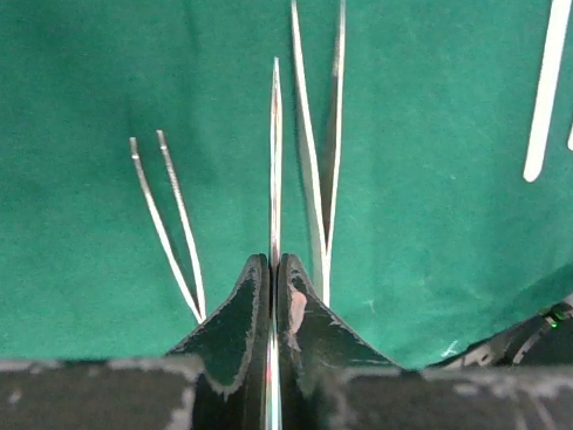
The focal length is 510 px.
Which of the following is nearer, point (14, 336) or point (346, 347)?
point (346, 347)

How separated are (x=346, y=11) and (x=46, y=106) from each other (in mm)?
95

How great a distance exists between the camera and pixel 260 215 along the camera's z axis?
188 millimetres

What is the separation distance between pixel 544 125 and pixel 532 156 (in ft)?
0.053

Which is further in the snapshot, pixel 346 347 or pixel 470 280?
pixel 470 280

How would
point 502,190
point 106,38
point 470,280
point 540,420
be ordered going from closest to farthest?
point 540,420 < point 106,38 < point 502,190 < point 470,280

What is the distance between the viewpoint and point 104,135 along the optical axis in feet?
0.475

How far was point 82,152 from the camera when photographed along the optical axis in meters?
0.144

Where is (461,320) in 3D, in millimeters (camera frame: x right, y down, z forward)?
(100, 61, 293)

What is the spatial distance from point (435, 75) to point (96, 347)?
6.38 inches

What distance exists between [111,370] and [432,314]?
0.872 feet

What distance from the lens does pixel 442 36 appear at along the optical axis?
0.608 ft

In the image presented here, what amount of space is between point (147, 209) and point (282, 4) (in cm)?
7.7

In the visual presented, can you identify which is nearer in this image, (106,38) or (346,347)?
(346,347)

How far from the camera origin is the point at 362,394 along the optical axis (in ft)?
0.107

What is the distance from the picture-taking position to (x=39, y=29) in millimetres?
124

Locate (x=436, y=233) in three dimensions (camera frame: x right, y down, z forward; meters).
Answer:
(0.072, 0.009, 0.245)

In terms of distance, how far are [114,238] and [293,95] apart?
7.5 cm

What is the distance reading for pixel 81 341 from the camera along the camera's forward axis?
7.02 inches

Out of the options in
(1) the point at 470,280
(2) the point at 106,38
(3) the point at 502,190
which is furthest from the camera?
(1) the point at 470,280

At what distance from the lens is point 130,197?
15.9 centimetres

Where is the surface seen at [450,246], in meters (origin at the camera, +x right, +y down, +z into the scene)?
(0.083, 0.016, 0.256)

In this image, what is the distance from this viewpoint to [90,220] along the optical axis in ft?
0.514
